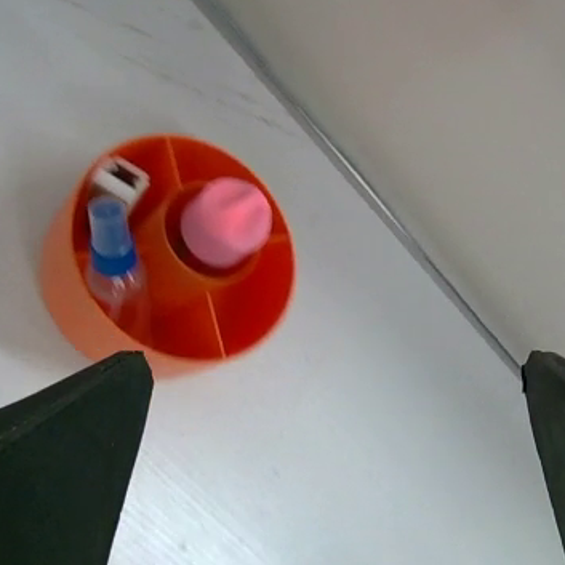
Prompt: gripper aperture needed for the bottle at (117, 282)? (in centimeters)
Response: 2.9

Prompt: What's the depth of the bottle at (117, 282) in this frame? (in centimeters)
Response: 33.4

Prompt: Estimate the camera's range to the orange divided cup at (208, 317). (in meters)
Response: 0.383

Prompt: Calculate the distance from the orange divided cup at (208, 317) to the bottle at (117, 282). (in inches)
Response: 2.6

